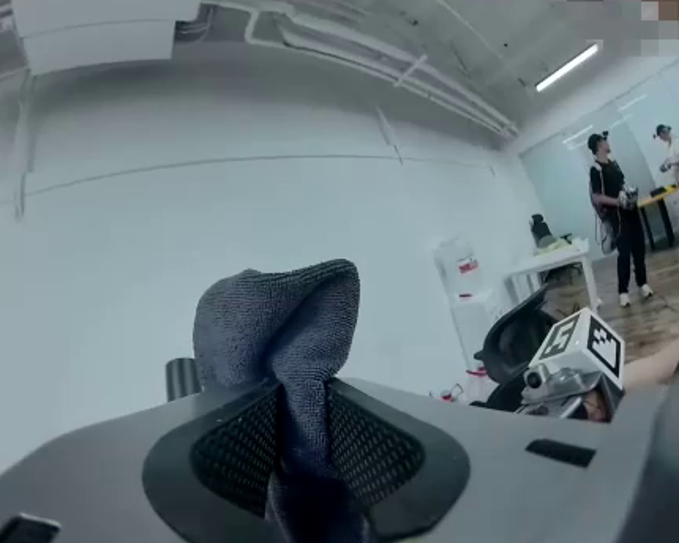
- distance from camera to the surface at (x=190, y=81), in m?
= 1.11
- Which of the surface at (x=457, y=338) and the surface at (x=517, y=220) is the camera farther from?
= surface at (x=517, y=220)
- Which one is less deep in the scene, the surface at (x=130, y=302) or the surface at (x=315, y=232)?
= surface at (x=130, y=302)
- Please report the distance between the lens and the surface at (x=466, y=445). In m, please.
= 0.06
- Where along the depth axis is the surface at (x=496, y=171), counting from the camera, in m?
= 3.50
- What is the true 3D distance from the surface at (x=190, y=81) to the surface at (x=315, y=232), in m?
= 1.35
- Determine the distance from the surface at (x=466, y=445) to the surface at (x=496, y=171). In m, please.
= 4.63
